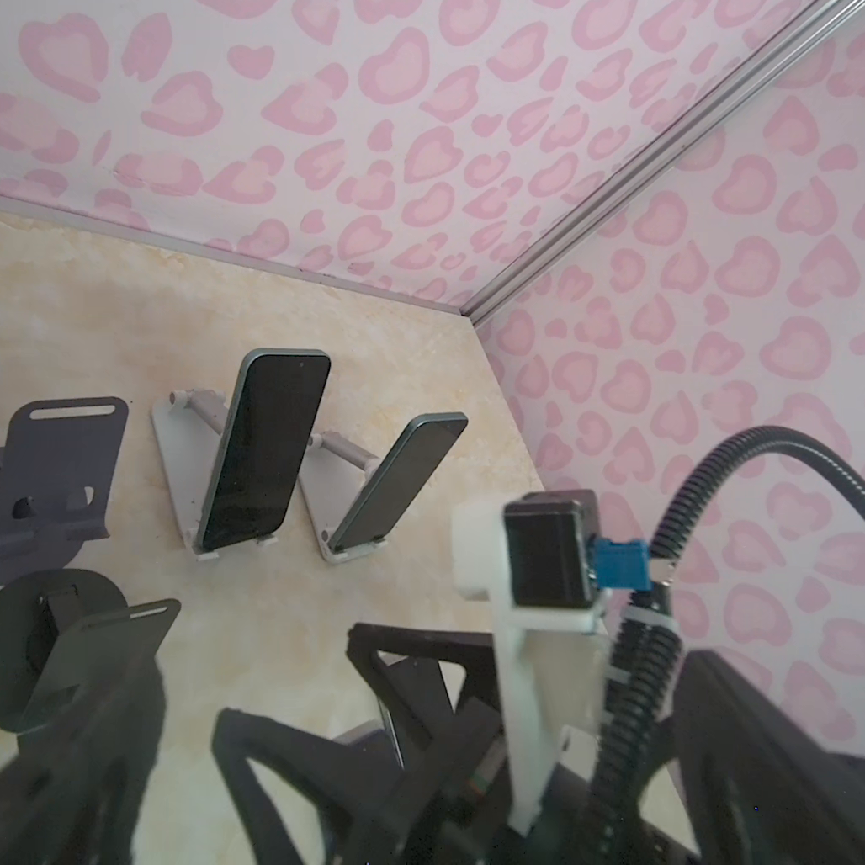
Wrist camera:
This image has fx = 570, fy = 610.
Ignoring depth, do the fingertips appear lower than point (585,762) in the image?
no
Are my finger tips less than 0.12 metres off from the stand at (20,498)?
no
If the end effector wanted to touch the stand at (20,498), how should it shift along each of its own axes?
0.220 metres to the left, 0.117 metres down and 0.183 metres forward
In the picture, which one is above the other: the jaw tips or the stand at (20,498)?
the stand at (20,498)
